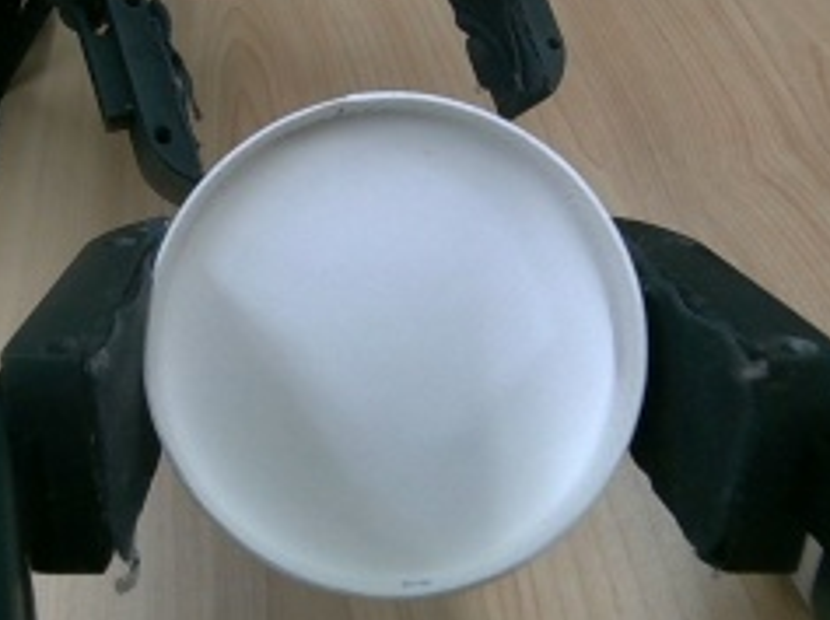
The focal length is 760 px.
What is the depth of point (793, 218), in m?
0.25
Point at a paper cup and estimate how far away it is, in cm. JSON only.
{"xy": [393, 345], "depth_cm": 8.0}
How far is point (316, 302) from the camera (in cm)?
8.1
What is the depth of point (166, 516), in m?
0.23
